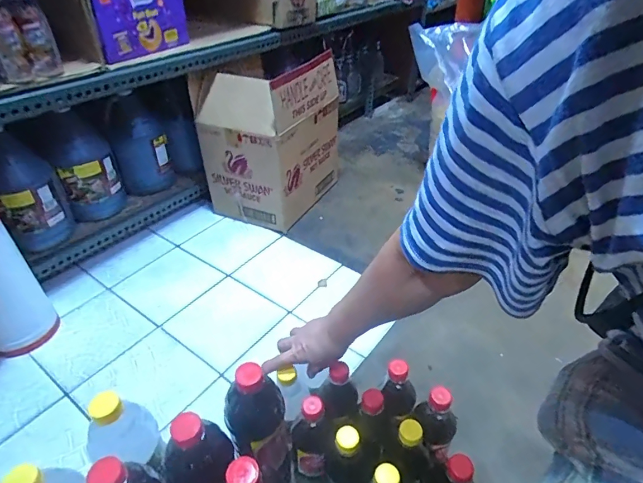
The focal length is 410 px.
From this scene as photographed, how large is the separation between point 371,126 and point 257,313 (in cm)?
110.7

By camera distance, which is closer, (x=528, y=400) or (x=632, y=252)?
(x=632, y=252)

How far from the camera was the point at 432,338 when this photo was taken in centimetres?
82.3

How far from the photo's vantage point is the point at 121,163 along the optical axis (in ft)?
3.415

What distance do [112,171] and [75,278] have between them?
27.9 centimetres

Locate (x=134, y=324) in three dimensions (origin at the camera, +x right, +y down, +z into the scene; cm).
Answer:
(-41.4, 18.4, 91.8)

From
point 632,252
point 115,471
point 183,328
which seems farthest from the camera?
point 183,328

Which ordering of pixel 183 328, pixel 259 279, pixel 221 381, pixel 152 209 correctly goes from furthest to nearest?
pixel 152 209 > pixel 259 279 > pixel 183 328 > pixel 221 381

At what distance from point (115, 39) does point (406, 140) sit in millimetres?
1115

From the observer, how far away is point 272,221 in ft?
3.798

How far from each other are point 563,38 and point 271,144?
2.807 ft

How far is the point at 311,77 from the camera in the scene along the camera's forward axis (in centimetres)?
105.2

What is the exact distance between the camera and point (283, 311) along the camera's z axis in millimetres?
972

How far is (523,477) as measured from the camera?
0.610 meters

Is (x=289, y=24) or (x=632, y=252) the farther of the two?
(x=289, y=24)

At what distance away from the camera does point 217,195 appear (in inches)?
46.37

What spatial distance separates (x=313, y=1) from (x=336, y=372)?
1.064 m

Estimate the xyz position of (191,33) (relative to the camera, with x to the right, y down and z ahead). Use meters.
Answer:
(-0.314, -0.500, 0.998)

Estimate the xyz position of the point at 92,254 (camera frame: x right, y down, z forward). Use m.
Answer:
(-0.580, 0.032, 1.048)

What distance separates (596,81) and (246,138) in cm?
91.8

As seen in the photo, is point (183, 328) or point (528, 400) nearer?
point (528, 400)

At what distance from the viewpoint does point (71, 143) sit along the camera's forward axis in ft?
2.939

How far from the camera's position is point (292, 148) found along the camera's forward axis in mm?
1055
